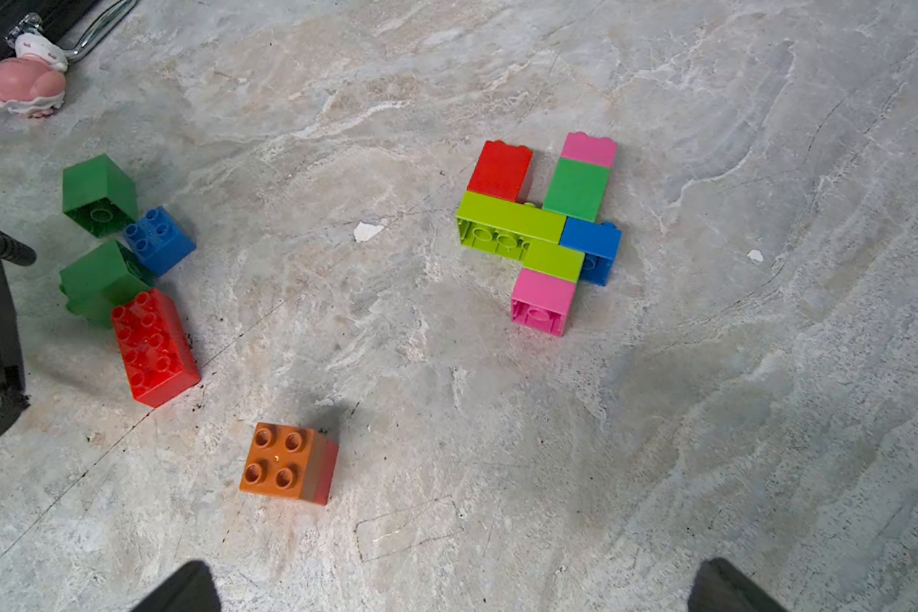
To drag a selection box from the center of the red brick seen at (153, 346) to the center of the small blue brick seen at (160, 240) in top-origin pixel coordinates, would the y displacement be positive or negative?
Negative.
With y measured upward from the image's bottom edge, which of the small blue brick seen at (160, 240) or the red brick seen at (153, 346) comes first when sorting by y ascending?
The red brick.
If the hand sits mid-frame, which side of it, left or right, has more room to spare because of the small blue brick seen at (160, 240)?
Right.
